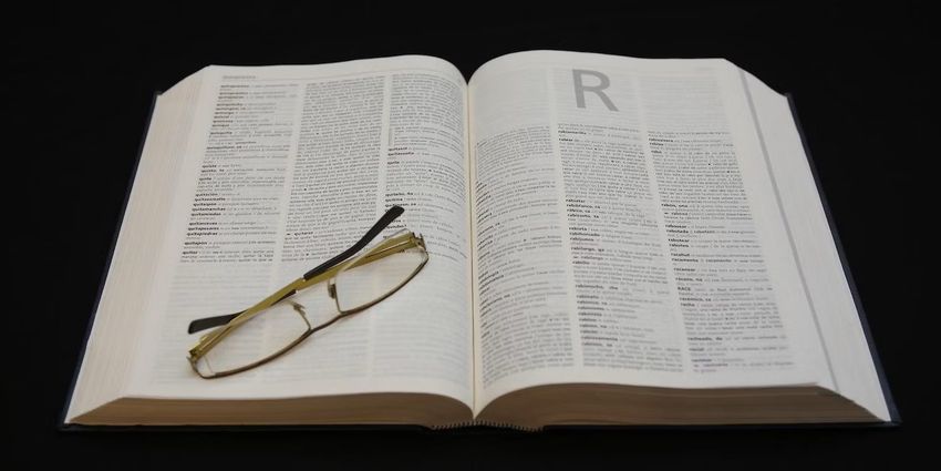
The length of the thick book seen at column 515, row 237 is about 39.0 cm.
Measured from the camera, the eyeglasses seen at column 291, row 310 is 59.7 cm away.
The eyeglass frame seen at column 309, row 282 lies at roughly 60.1 cm from the camera.
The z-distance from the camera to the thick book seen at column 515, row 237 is 61.6 cm.
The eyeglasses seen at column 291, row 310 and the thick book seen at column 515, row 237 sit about 12.4 cm from each other.
